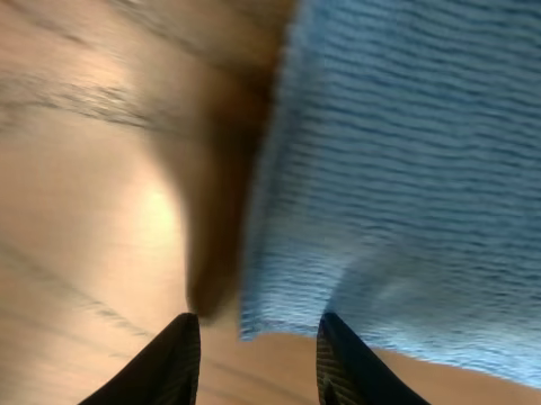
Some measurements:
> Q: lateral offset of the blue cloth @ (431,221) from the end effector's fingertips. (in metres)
I'd say 0.038 metres right.
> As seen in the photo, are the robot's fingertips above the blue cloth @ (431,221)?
No.
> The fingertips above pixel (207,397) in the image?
Yes.
